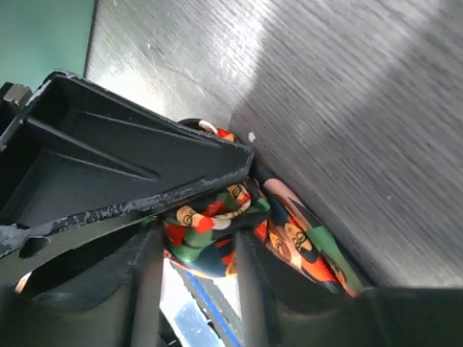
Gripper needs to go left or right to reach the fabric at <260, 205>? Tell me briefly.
To reach the fabric at <260, 205>, the hand has to go right.
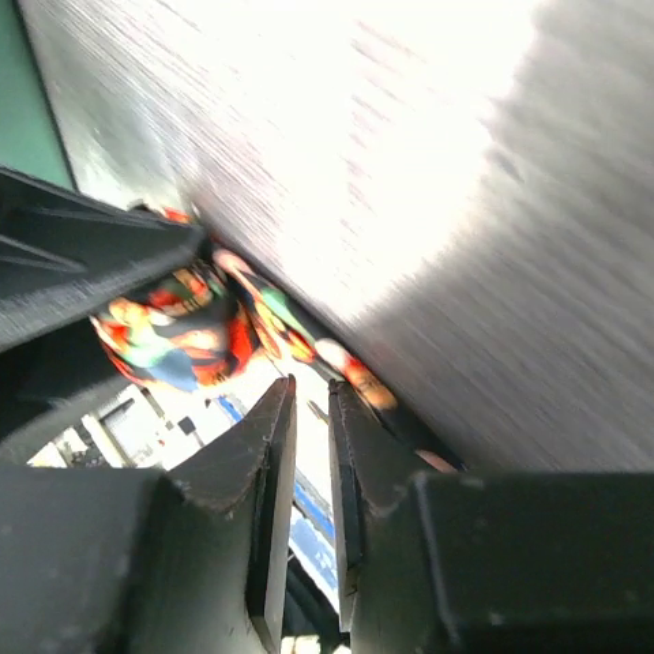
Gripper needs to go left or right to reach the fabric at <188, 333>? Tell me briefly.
To reach the fabric at <188, 333>, the hand has to go left.
